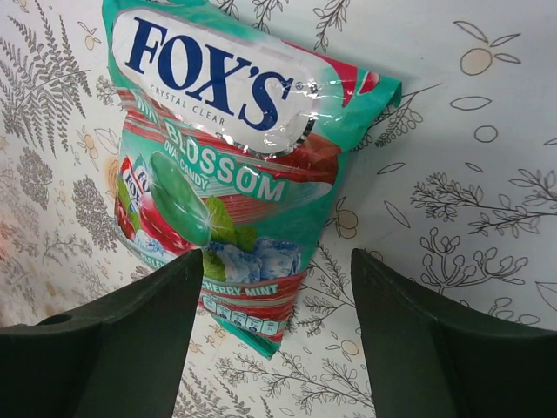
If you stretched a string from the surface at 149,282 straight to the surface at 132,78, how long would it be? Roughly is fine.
Roughly 9cm.
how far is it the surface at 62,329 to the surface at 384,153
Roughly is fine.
Close to 11cm.
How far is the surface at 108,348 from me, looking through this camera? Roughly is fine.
The surface at 108,348 sits about 7cm away.
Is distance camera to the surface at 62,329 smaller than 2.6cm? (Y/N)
N
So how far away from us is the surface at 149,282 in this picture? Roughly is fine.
I'd say 10cm.
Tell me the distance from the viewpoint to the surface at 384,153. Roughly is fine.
Approximately 13cm.
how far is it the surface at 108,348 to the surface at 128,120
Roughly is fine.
Somewhere around 13cm.
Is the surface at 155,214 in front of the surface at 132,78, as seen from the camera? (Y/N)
N
